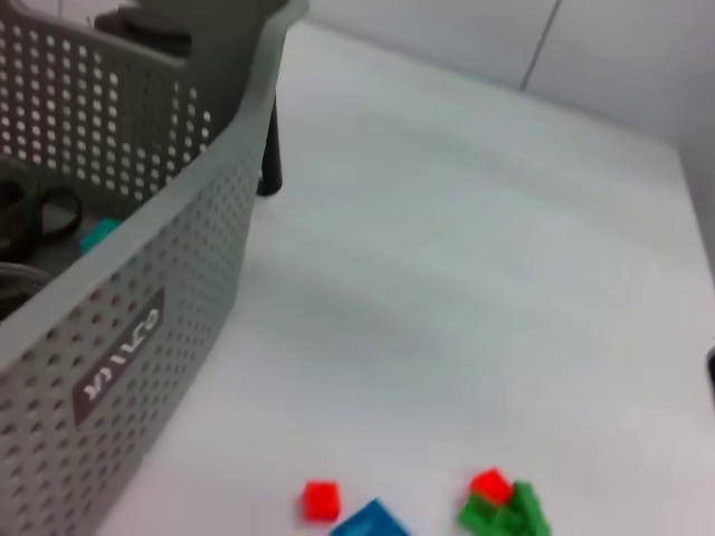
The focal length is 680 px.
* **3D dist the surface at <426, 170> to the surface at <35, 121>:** 33.3 cm.
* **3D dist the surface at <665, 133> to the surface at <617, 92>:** 7.8 cm.
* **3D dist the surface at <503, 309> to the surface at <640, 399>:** 10.4 cm.
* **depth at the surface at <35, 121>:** 41.9 cm.
